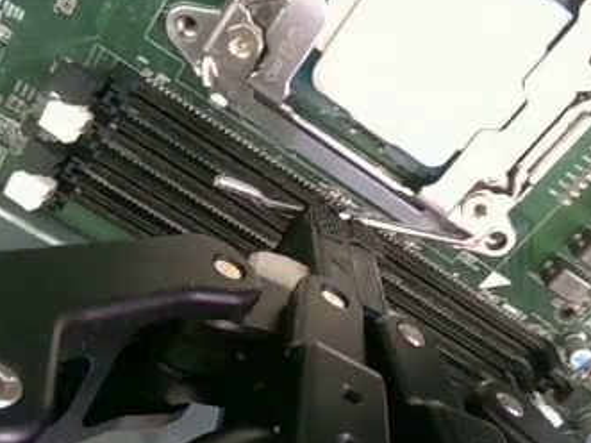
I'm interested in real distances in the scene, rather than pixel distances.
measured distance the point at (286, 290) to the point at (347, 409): 3.9 cm
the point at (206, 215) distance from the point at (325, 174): 3.3 cm
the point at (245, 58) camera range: 16.2 cm
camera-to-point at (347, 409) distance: 8.7 cm
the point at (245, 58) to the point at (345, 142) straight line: 3.1 cm
